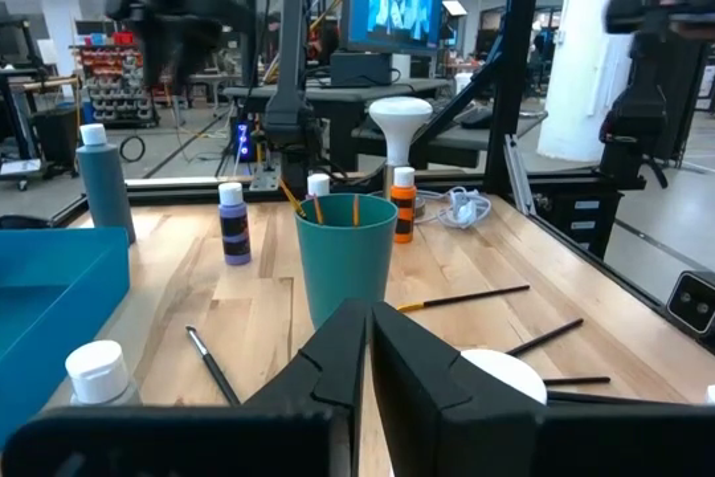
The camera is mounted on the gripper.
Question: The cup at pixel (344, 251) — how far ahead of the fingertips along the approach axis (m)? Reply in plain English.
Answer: Moving straight along its axis, the tool tip reaches the level of the cup at pixel (344, 251) after 0.22 m.

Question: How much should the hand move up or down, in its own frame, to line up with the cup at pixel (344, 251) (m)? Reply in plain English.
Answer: In the gripper's frame, the vertical correction needed to align with the cup at pixel (344, 251) is 0.07 m down.

